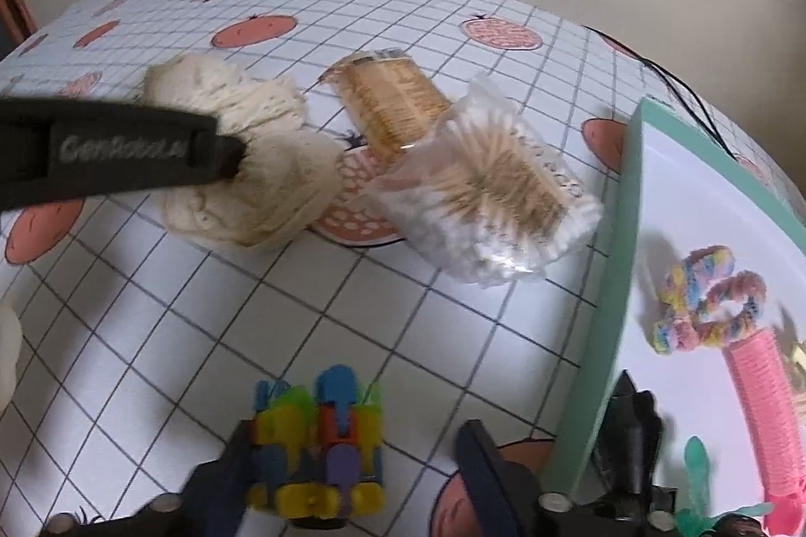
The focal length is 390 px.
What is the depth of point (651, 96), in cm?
20.6
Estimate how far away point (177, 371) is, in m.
0.137
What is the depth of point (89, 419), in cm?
13.0
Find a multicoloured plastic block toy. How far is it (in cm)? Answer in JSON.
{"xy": [318, 465], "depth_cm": 9.7}
